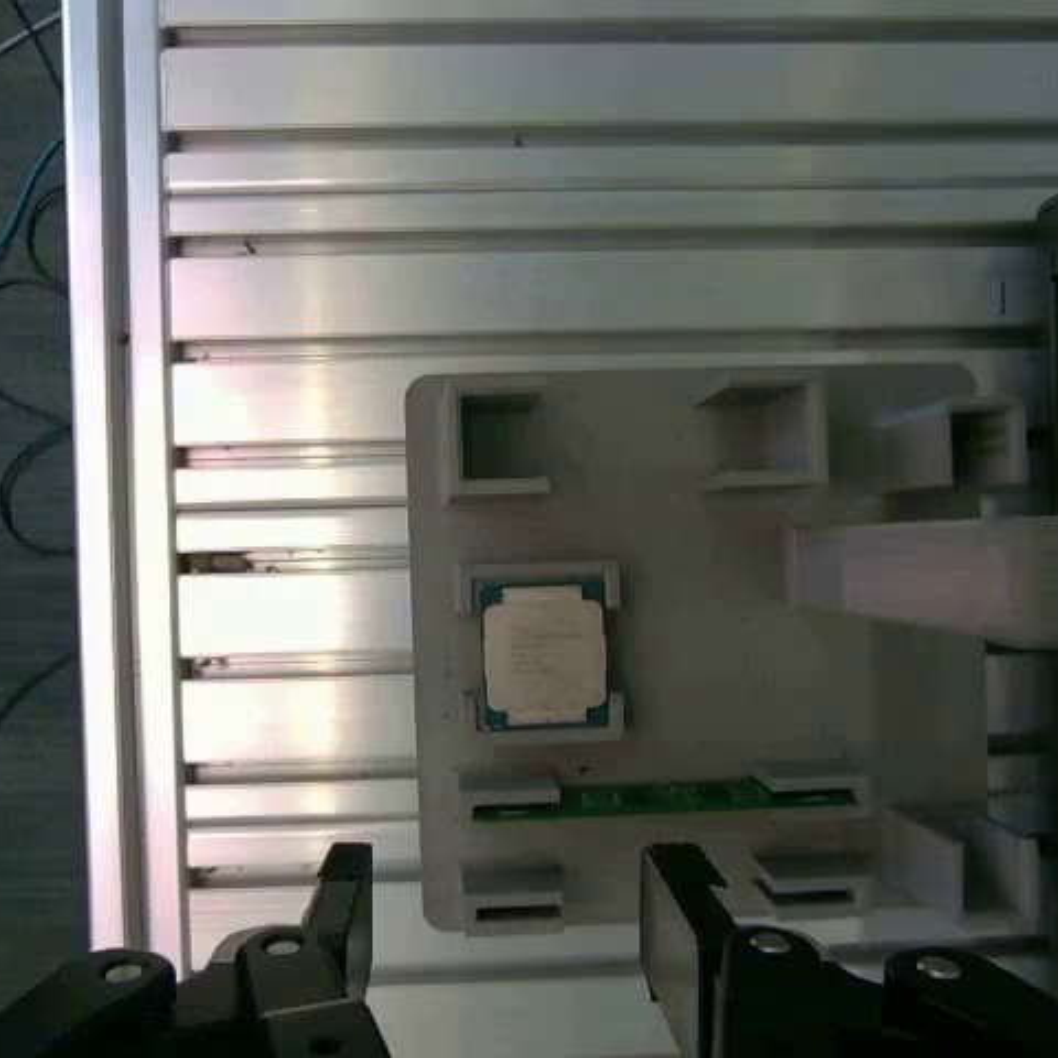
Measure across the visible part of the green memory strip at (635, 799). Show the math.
Real span ≈ 13.3 cm
Endpoints: (476, 806), (848, 790)
Span in the image = √((848 - 476)² + (806 - 790)²) = 372 px
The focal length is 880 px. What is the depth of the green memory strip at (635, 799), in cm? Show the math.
Distance from the camera = focal length · real span / span in the image = 880 · 13.3 / 372 = 31.5 cm
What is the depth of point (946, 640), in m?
0.33
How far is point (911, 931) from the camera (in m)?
0.34
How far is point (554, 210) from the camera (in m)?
0.33
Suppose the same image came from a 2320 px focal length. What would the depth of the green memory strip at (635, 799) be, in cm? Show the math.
Distance from the camera = focal length · real span / span in the image = 2320 · 13.3 / 372 = 82.9 cm
